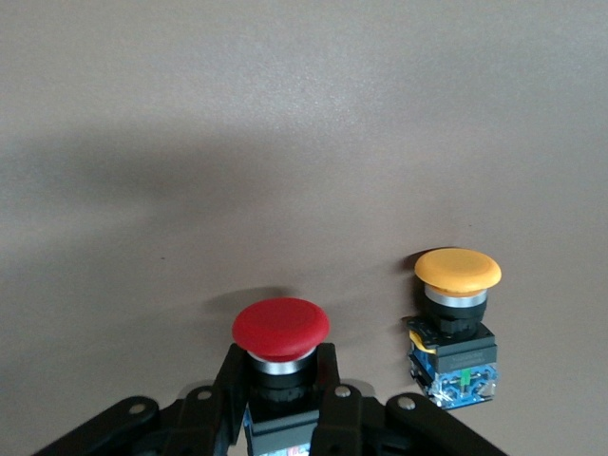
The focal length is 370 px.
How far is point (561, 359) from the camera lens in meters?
0.232

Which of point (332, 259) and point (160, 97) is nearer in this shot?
point (160, 97)

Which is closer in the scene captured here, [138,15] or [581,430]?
[138,15]

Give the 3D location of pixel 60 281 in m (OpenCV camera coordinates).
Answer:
(-0.109, 0.023, 0.162)

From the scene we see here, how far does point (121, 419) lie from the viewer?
0.338 feet

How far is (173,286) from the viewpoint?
0.173m

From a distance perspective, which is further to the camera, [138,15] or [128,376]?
[128,376]

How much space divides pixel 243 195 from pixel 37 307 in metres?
0.105

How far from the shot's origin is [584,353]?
0.234 m

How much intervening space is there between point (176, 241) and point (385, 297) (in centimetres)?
11.0

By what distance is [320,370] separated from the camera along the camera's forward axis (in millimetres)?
135

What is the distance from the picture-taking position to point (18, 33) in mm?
138

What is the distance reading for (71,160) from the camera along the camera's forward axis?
0.497 feet

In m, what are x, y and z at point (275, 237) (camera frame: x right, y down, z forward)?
(-0.015, 0.004, 0.176)

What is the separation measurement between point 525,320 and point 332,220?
0.138 m

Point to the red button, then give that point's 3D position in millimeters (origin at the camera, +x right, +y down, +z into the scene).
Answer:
(280, 332), at (-10, 39, 140)

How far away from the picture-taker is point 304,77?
0.161 metres

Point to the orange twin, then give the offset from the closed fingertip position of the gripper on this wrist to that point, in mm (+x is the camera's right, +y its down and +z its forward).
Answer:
(457, 322), offset (82, -16, 9)

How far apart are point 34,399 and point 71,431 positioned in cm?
10.2
